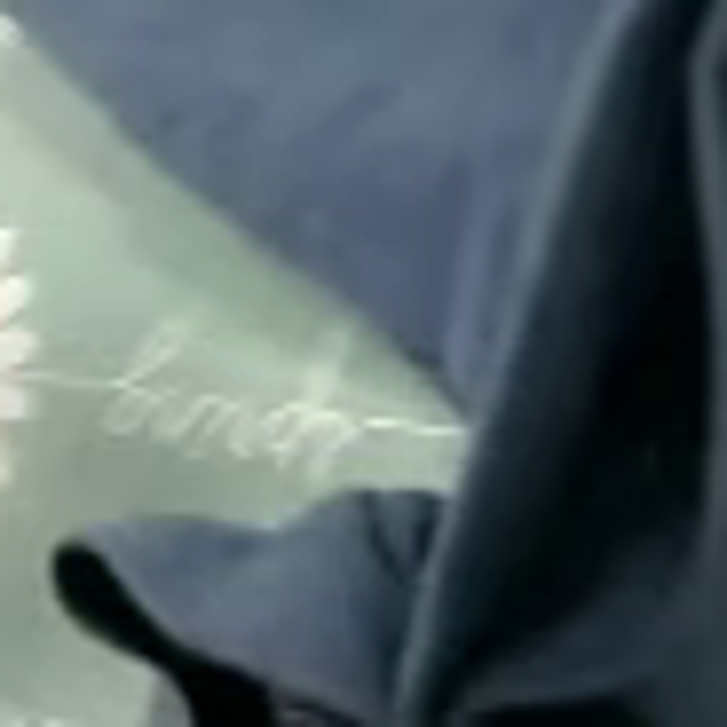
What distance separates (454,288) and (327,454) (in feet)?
0.22

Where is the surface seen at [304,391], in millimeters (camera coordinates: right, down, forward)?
(-18, 8, 540)

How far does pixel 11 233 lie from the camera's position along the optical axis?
62.7 cm

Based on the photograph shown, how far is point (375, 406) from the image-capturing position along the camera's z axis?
52.3cm

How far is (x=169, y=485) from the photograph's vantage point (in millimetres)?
571

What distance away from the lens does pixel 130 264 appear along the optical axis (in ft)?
1.94

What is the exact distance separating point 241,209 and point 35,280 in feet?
0.33

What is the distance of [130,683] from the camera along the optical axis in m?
0.57

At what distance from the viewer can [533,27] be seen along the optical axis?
488 mm

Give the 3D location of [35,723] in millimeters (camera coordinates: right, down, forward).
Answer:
(-107, 117, 598)

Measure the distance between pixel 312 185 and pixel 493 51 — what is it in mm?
71

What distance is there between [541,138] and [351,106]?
0.07 metres

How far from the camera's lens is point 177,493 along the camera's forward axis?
56.9cm

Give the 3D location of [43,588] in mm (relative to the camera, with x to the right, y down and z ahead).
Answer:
(-105, 74, 602)

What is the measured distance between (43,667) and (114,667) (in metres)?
0.03

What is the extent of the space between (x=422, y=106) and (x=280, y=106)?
0.171 ft

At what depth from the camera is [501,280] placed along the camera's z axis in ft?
1.60

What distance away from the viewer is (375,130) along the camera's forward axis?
51.8 cm
